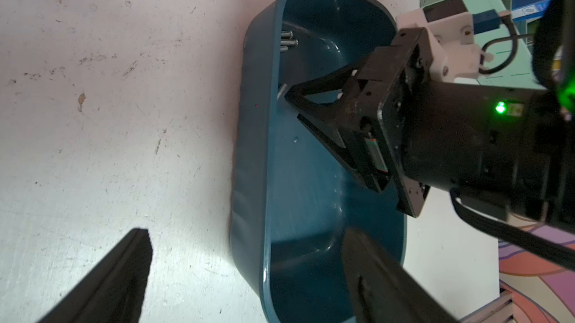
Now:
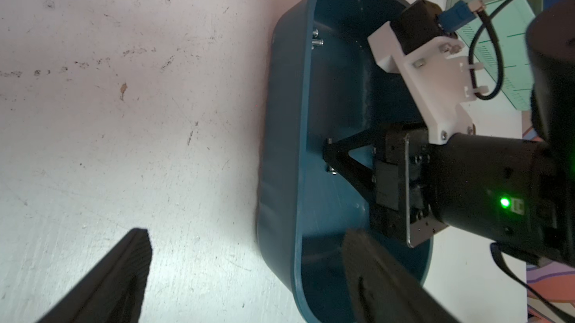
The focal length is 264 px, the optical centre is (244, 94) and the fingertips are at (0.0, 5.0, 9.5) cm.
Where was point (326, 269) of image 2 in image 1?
[305, 273]
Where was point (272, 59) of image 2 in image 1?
[245, 61]
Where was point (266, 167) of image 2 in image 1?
[237, 173]
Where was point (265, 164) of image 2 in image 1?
[237, 169]
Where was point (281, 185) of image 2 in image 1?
[250, 192]
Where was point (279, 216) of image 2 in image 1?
[249, 224]
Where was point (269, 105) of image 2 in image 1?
[241, 108]
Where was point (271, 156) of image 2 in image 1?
[242, 161]
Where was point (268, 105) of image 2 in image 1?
[240, 108]
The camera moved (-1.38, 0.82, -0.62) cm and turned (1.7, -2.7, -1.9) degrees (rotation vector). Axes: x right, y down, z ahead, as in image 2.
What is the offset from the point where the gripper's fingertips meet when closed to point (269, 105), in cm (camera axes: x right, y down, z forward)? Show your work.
Match in image 1: (241, 108)
Lens distortion: small
With the camera's turn undone = (241, 108) rotated by (-1.7, 2.7, 1.9) degrees = (253, 116)
Disparity in x = 253 - 269 = -16 px
Pixels from centre = 253 - 244 = 9 px
Depth = (focal length * move right - pixels from centre * move ahead) / disparity = (264 * (-1.38) - 9 * (-0.62)) / (-16) = (-364.32 - (-5.58)) / (-16) = -358.74 / (-16) = 22.4 cm
Right of the camera = (x - centre x) * depth / focal length = (269 - 244) * 22.4 / 264 = 2.1 cm
Down from the camera = (y - centre y) * depth / focal length = (105 - 94) * 22.4 / 264 = 0.9 cm
Offset = (right, down, depth) - fingertips = (2.1, 0.9, 22.4) - (0.0, 5.0, 9.5) = (2.1, -4.1, 12.9) cm
Between the fingers? no
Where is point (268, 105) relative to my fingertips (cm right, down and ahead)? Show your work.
Match in image 1: (240, 108)
Lens distortion: small
With the camera's turn undone = (240, 108) rotated by (-1.7, 2.7, 1.9) degrees = (252, 116)
Disparity in x = 252 - 268 = -16 px
Pixels from centre = 252 - 244 = 8 px
Depth = (focal length * move right - pixels from centre * move ahead) / disparity = (264 * (-1.38) - 8 * (-0.62)) / (-16) = (-364.32 - (-4.96)) / (-16) = -359.36 / (-16) = 22.5 cm
Right of the camera = (x - centre x) * depth / focal length = (268 - 244) * 22.5 / 264 = 2.0 cm
Down from the camera = (y - centre y) * depth / focal length = (105 - 94) * 22.5 / 264 = 0.9 cm
Offset = (right, down, depth) - fingertips = (2.0, 0.9, 22.5) - (0.0, 5.0, 9.5) = (2.0, -4.1, 13.0) cm
Between the fingers? no
